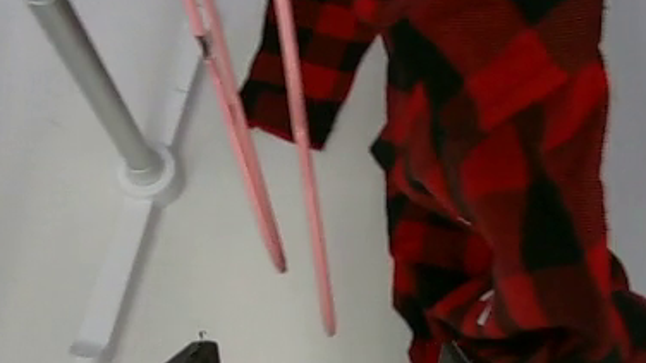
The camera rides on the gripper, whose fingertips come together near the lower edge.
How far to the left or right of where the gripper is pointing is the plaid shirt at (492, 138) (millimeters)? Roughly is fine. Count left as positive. -58
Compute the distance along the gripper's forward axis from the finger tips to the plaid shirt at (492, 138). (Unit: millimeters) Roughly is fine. 107
